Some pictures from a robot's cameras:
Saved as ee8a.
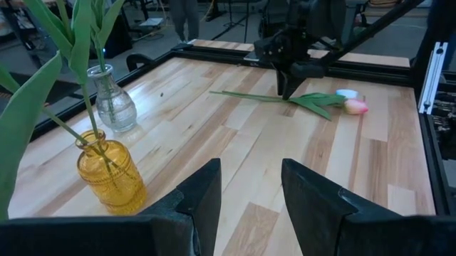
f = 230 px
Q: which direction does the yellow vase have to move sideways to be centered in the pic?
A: right
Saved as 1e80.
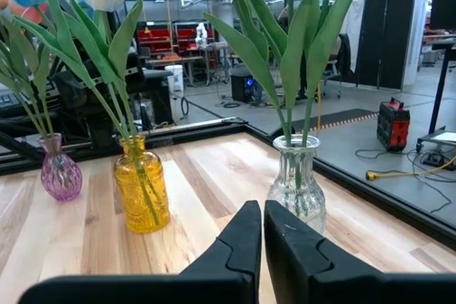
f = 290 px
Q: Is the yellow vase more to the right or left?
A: left
